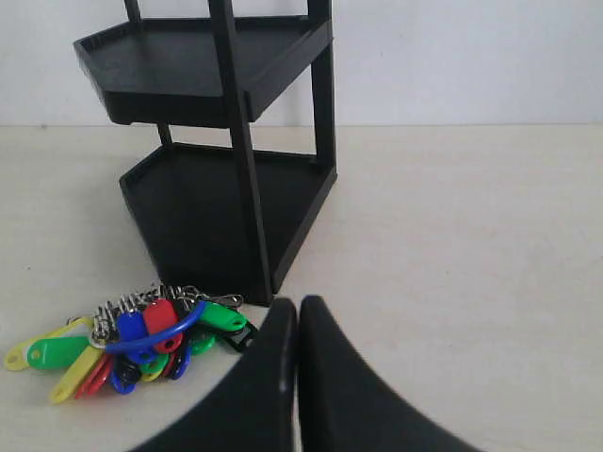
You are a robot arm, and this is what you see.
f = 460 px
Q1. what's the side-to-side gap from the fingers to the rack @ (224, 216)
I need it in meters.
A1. Left by 0.072 meters.

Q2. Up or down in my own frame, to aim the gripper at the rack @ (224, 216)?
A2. Down.

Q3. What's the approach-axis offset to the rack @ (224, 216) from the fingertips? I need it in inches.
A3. 13.3 inches.

